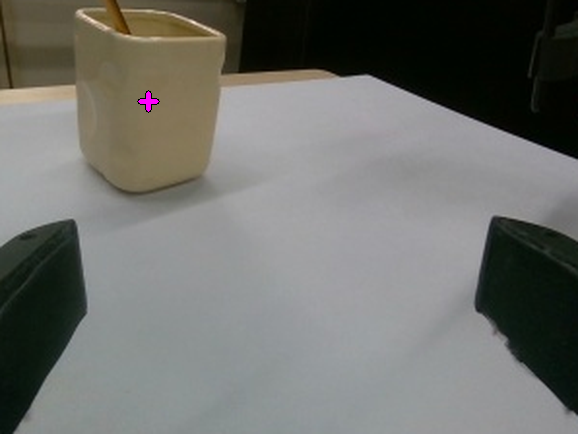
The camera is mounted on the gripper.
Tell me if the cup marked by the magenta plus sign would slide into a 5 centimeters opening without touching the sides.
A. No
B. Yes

A

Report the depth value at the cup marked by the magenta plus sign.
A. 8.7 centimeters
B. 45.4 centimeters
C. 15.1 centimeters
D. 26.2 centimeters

D

